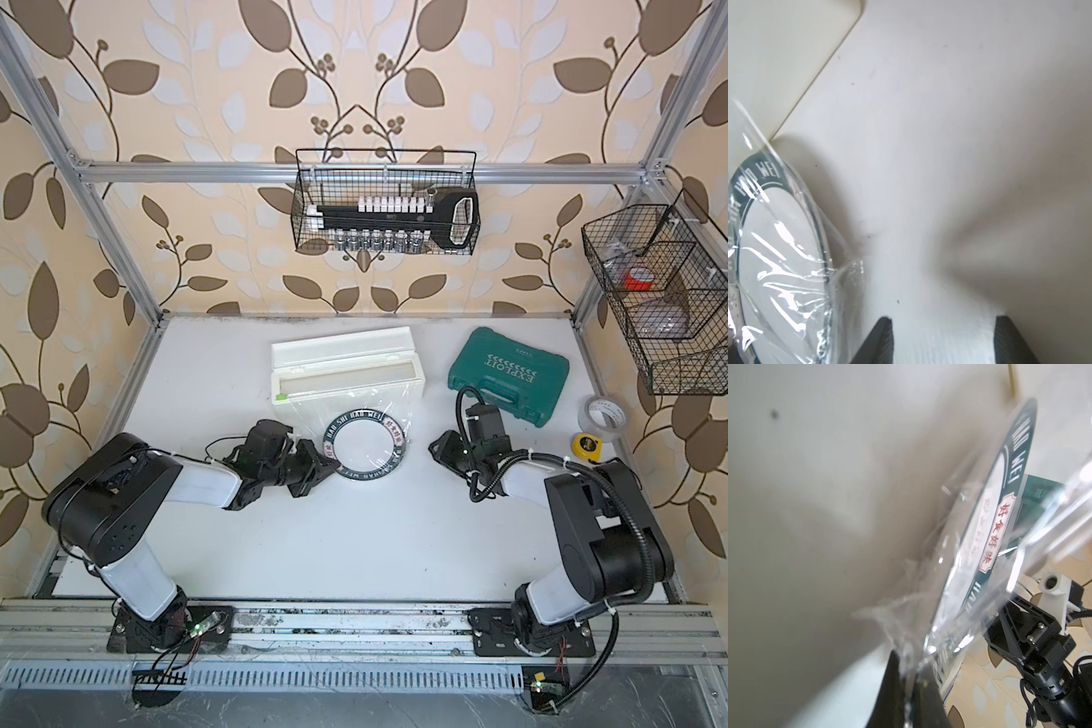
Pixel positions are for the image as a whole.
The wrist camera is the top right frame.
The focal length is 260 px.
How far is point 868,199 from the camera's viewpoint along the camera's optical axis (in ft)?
0.444

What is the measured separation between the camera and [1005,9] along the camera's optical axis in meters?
0.086

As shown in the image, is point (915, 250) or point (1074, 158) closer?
point (1074, 158)

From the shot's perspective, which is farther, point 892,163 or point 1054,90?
point 892,163

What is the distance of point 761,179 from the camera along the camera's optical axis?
19.7 centimetres

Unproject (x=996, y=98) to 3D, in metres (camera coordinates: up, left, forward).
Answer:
(0.027, -0.031, 0.090)

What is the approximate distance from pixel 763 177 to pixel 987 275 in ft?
0.548

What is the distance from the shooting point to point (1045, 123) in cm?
8.0

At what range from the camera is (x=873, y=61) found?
0.128 metres

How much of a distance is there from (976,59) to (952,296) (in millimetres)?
88

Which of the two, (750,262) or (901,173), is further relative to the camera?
(750,262)

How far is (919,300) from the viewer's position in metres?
0.119

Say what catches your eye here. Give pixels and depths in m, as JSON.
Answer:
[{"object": "plate", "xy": [776, 246], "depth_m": 0.195}]

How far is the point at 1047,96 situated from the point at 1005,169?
26mm

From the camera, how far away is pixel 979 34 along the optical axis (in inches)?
3.65

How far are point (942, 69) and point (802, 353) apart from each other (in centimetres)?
18.9

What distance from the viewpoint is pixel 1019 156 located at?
3.38 inches

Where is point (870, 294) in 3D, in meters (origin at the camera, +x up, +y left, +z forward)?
(-0.056, 0.020, 0.140)
